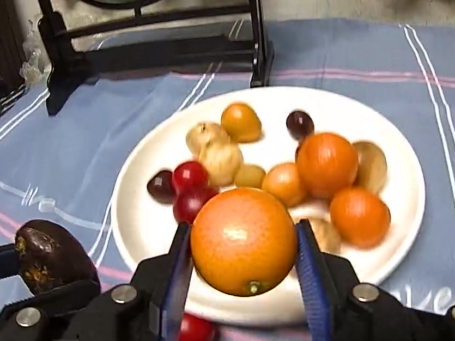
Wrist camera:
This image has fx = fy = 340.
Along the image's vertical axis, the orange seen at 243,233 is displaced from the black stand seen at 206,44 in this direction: down.
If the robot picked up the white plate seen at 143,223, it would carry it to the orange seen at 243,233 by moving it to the right in the frame.
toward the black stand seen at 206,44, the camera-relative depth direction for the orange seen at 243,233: farther
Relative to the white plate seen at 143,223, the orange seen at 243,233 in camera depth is closer.
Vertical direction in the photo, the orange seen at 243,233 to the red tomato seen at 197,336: down.
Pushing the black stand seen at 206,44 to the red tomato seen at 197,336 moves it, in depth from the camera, closer
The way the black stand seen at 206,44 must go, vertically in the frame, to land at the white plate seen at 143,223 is down.
